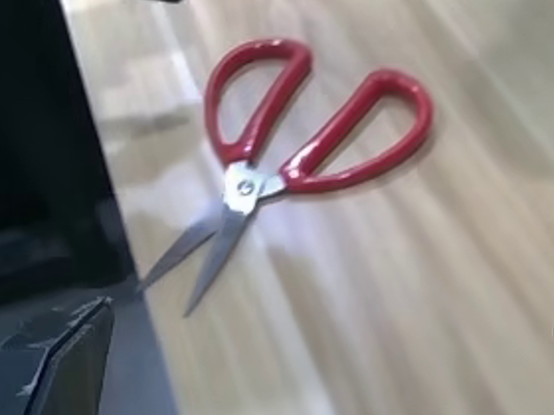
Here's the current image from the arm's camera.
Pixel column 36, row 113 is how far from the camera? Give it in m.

roughly 0.828 m

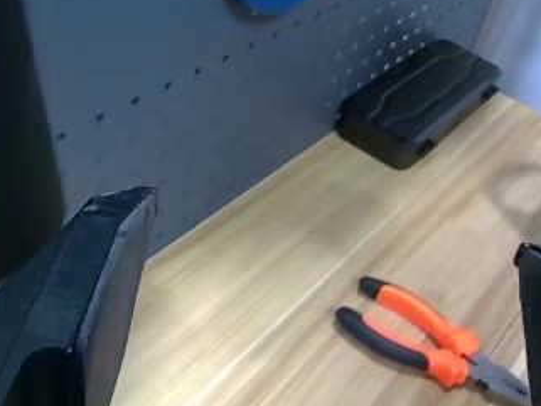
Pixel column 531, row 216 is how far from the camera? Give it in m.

roughly 0.561 m

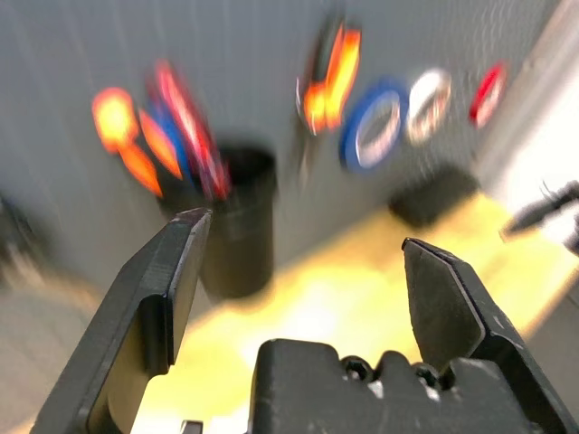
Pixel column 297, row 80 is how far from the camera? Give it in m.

roughly 0.328 m

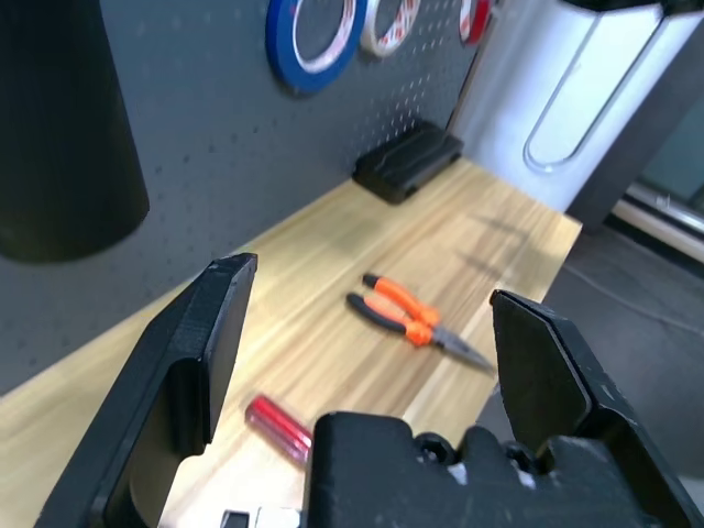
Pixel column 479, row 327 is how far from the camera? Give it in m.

roughly 0.457 m

